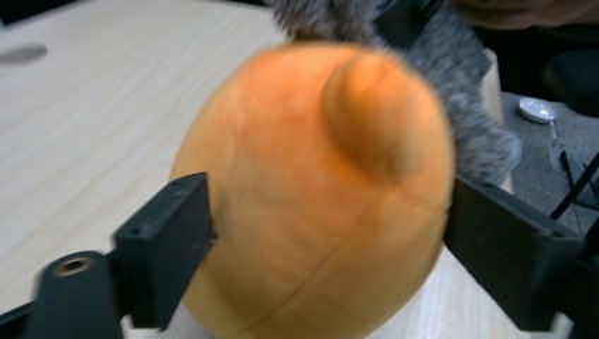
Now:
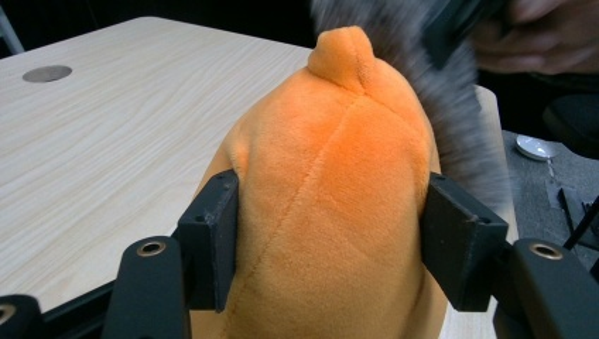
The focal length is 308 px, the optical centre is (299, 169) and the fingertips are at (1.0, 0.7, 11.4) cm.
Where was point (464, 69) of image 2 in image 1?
[449, 33]
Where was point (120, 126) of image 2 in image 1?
[101, 106]
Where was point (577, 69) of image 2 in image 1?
[581, 20]
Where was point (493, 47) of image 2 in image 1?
[482, 3]
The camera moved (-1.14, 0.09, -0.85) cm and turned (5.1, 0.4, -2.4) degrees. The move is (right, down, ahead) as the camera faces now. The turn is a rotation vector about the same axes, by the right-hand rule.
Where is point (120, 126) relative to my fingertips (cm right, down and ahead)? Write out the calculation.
Match in image 1: (101, 106)
Lens distortion: small
Corrected for the turn = (101, 106) rotated by (-5.1, -0.4, 2.4) degrees = (103, 126)
Parallax in x = 103 - 120 = -17 px
Pixels from centre = 103 - 299 = -196 px
Depth = (focal length * move right - pixels from centre * move ahead) / parallax = (308 * (-1.14) - (-196) * (-0.85)) / (-17) = (-351.12 - 166.6) / (-17) = -517.72 / (-17) = 30.5 cm
Right of the camera ≈ -17.9 cm
Down from the camera ≈ -4.3 cm
Offset = (right, down, depth) - fingertips = (-17.9, -4.3, 30.5) - (1.0, 0.7, 11.4) = (-18.9, -5.0, 19.1) cm
Between the fingers? no
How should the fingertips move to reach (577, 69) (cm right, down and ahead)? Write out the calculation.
Match in image 1: (581, 20)
Lens distortion: small
Corrected for the turn = (581, 20) rotated by (-5.1, -0.4, 2.4) degrees = (572, 64)
Parallax in x = 572 - 577 = -5 px, too small to triangulate
Depth ≈ 21.2 cm
Right of the camera ≈ 19.3 cm
Down from the camera ≈ -7.0 cm
Offset = (right, down, depth) - fingertips = (19.3, -7.0, 21.2) - (1.0, 0.7, 11.4) = (18.3, -7.7, 9.8) cm
Between the fingers? no
